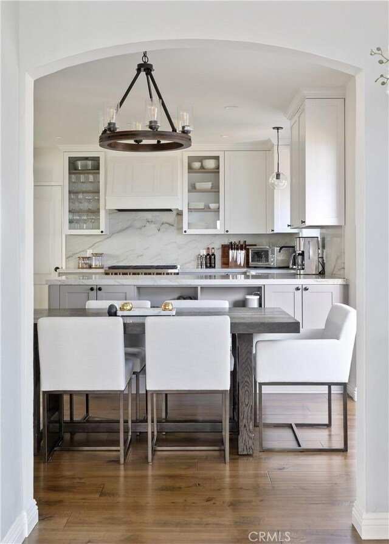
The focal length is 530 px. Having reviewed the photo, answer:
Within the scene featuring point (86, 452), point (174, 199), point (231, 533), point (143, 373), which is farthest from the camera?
point (174, 199)

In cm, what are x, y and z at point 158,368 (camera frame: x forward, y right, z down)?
(299, -20, 54)

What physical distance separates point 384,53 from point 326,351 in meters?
1.69

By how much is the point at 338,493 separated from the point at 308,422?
110cm

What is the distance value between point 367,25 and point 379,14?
7cm

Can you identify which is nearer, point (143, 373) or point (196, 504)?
point (196, 504)

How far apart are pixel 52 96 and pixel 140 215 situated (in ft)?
9.23

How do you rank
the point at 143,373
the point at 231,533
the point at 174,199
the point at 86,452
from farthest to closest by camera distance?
the point at 174,199
the point at 143,373
the point at 86,452
the point at 231,533

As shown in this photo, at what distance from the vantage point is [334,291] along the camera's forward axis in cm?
460

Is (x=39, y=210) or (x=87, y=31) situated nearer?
(x=87, y=31)

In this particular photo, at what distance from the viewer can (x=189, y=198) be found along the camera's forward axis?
7.38 meters

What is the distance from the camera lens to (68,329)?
297 centimetres

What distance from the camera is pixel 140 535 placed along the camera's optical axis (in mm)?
2232

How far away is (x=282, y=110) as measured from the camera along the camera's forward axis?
5434 millimetres

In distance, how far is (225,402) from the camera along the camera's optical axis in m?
2.99

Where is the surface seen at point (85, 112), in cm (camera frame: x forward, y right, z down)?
(550, -113, -164)

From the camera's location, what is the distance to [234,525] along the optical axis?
2.31m

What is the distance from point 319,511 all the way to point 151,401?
3.51 feet

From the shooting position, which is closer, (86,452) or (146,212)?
(86,452)

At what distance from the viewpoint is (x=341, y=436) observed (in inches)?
136

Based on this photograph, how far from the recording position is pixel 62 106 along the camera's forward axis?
525 centimetres

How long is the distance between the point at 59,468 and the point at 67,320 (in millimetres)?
833

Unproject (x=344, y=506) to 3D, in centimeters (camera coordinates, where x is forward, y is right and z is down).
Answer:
(252, 71, 111)
